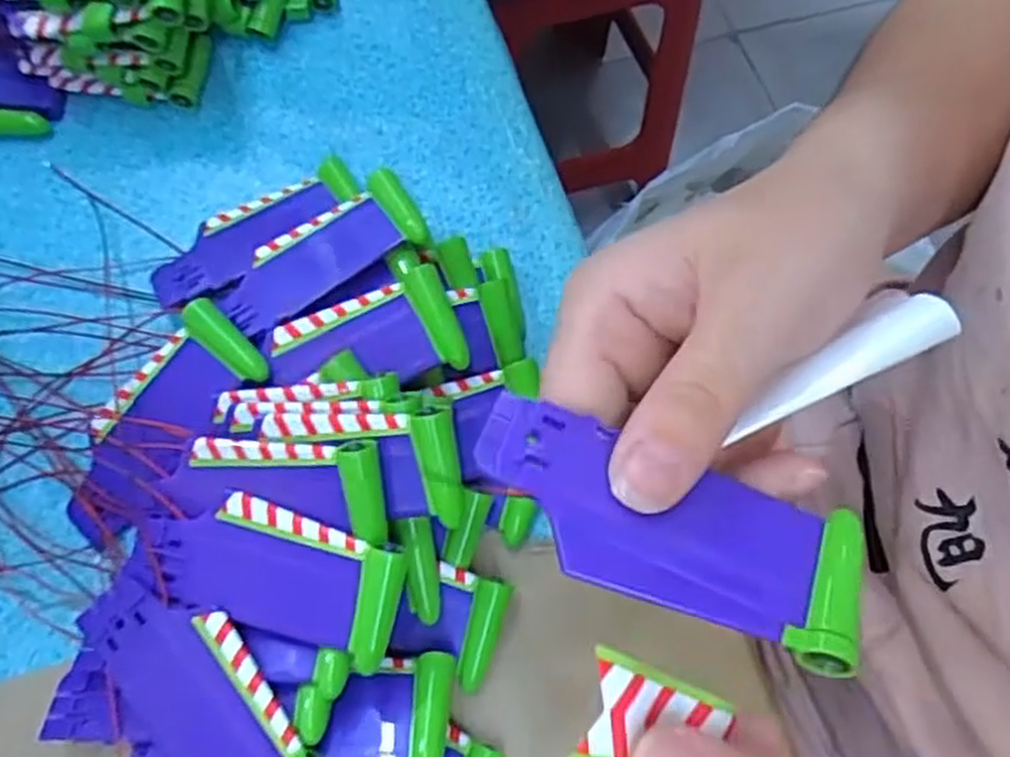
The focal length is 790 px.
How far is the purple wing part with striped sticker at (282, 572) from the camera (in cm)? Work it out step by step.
Edge pixels: (144, 524), (396, 619)
True size ≈ 8.3 cm
Apparent size = √((396 − 144)² + (619 − 524)²) = 269 px
Distance = focal length × true size / apparent size = 790 × 8.3 / 269 = 24.4 cm
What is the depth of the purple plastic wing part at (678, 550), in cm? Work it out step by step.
Edge pixels: (474, 461), (859, 599)
True size ≈ 9.0 cm
Apparent size = √((859 − 474)² + (599 − 461)²) = 409 px
Distance = focal length × true size / apparent size = 790 × 9.0 / 409 = 17.4 cm
